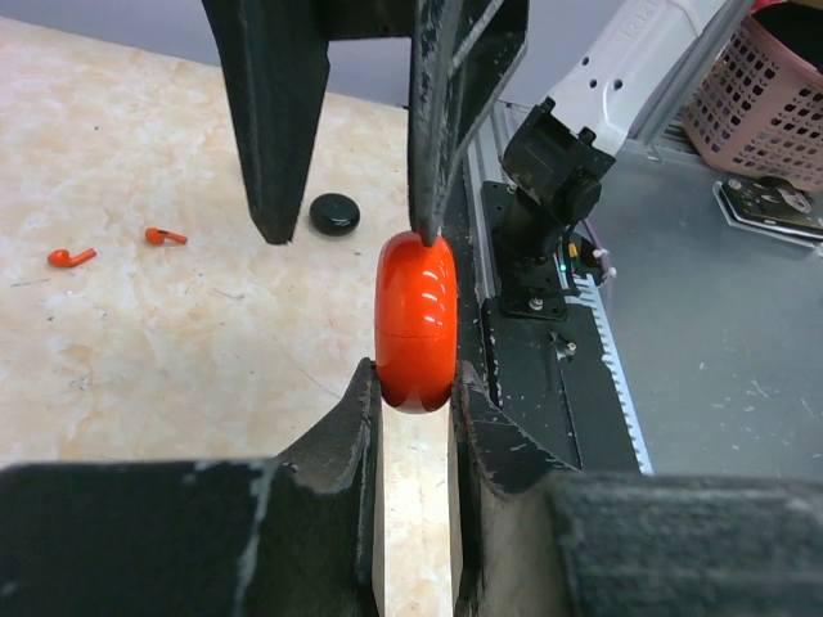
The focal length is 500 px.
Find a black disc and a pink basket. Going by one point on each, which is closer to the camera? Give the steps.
Black disc: at (336, 212), depth ≈ 47.9 cm
Pink basket: at (752, 122), depth ≈ 70.1 cm
Compare the depths: 47.9 < 70.1
Closer to the camera: black disc
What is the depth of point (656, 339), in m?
0.504
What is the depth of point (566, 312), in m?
0.489
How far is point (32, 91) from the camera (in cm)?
50.7
